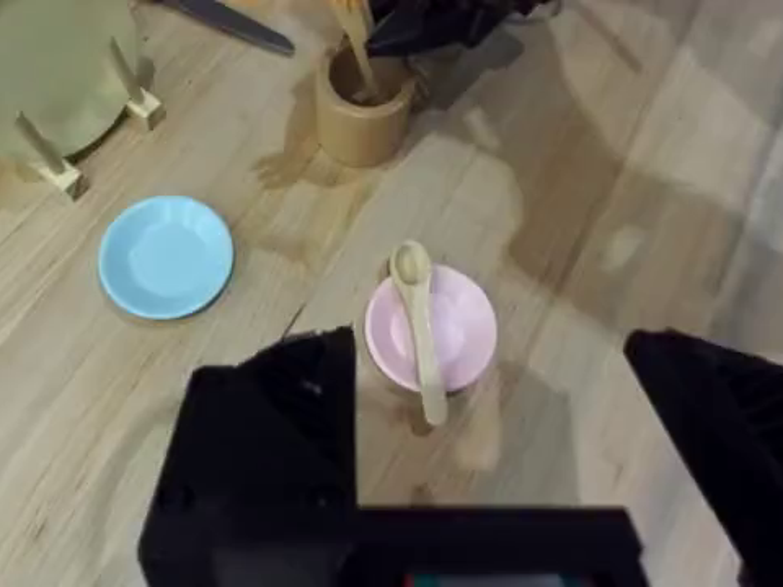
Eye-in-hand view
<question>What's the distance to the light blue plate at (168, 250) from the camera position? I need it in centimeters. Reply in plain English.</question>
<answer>The light blue plate at (168, 250) sits 36.4cm from the camera.</answer>
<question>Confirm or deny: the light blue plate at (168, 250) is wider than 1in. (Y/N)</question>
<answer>Y.</answer>
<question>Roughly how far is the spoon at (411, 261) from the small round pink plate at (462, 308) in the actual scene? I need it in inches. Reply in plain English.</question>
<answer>The actual distance between the spoon at (411, 261) and the small round pink plate at (462, 308) is close to 1.7in.</answer>
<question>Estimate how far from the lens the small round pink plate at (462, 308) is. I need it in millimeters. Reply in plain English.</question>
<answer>The camera sees the small round pink plate at (462, 308) at a depth of 361mm.</answer>
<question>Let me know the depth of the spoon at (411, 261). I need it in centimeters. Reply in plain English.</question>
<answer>From where the picture was taken, the spoon at (411, 261) is about 36.2cm away.</answer>
